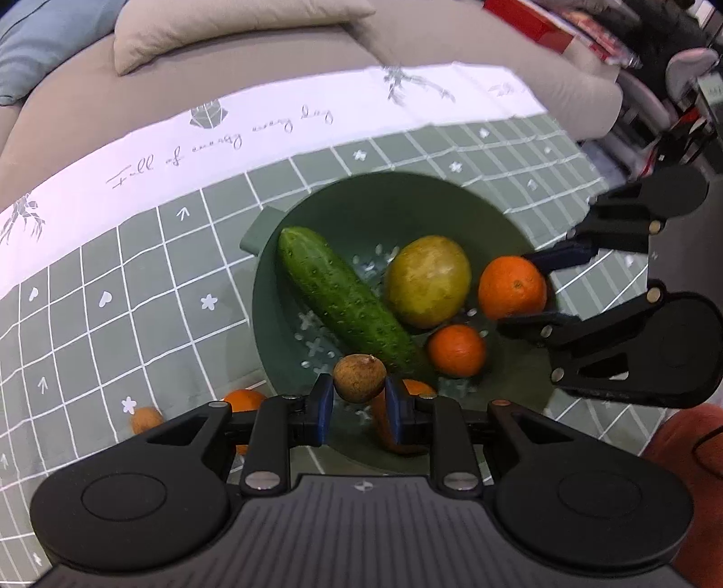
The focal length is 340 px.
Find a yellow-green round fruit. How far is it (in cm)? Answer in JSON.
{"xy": [427, 280], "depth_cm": 22.0}
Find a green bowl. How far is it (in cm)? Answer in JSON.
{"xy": [492, 216], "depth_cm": 23.1}
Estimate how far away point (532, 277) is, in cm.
18.9
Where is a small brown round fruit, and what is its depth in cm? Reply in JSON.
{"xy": [361, 377], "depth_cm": 15.3}
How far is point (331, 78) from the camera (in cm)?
38.9
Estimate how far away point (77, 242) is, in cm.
24.7
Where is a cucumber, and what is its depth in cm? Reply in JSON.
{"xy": [347, 303], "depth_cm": 19.8}
